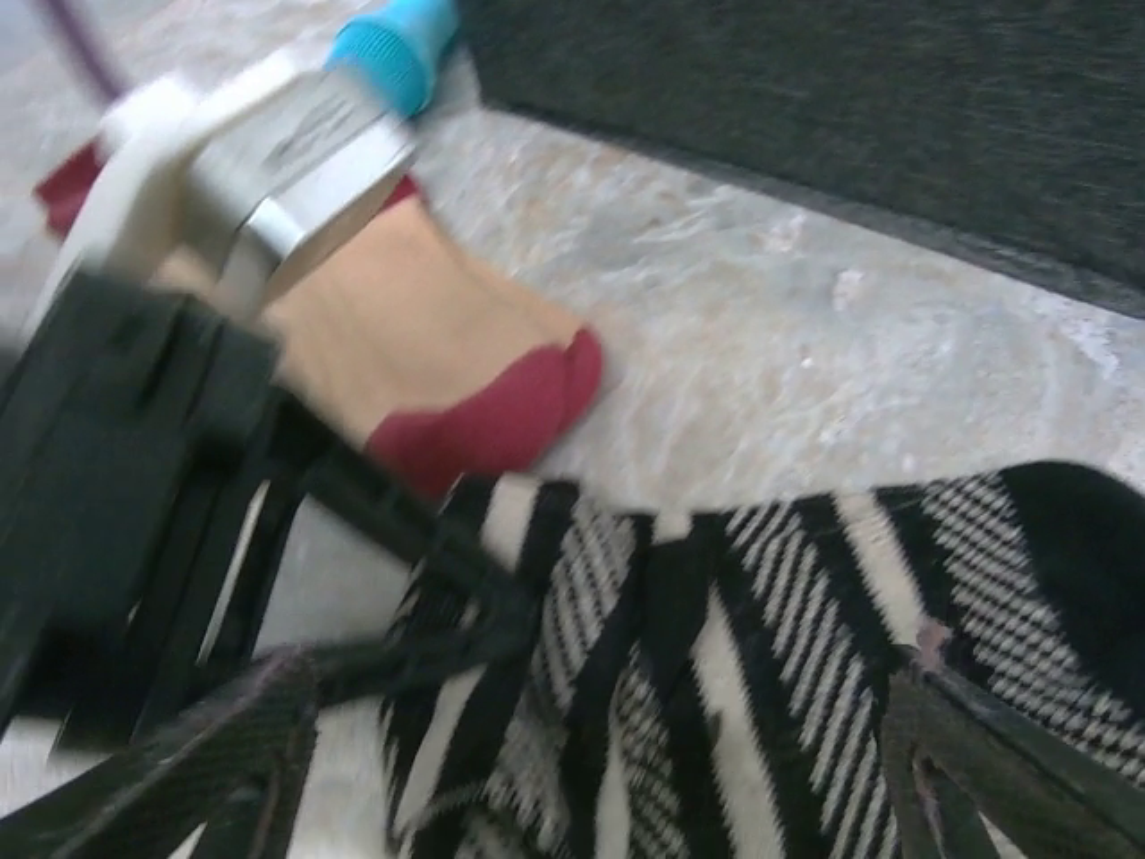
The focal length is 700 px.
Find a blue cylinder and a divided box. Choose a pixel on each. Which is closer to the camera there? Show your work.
Blue cylinder: at (398, 31), depth ~ 32.5 cm
Divided box: at (805, 110), depth ~ 24.5 cm
Compare the depths: 24.5 < 32.5
Answer: divided box
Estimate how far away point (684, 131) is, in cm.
28.8
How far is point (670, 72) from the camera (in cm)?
27.0
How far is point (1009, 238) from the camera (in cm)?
23.3
